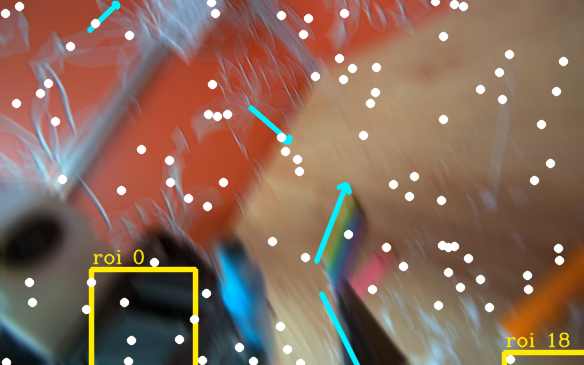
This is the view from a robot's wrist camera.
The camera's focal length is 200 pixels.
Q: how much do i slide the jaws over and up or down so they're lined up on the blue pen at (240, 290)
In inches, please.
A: left: 0.5 in; up: 1.3 in
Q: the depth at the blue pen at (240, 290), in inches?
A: 2.4 in
